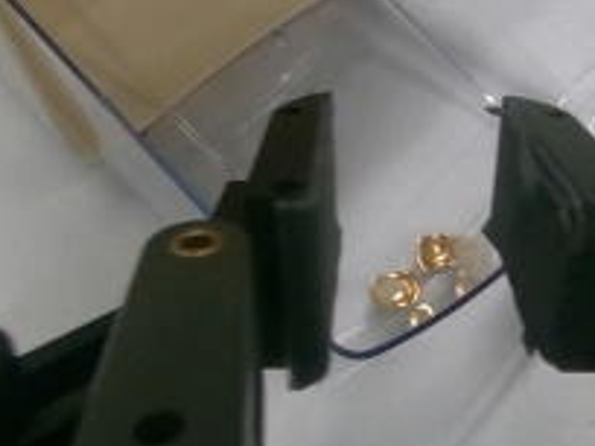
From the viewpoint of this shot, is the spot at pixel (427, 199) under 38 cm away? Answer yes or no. Yes.
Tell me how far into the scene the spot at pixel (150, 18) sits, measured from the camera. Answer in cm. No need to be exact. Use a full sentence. The camera is separated from the spot at pixel (150, 18) by 19 cm.
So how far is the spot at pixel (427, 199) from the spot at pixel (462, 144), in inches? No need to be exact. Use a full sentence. The actual distance between the spot at pixel (427, 199) and the spot at pixel (462, 144) is close to 1 in.
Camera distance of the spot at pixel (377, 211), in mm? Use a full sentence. Measured from the camera, the spot at pixel (377, 211) is 178 mm away.
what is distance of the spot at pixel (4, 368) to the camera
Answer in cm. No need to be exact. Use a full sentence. The spot at pixel (4, 368) is at a depth of 7 cm.
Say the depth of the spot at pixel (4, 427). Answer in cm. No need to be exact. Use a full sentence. The camera is separated from the spot at pixel (4, 427) by 7 cm.
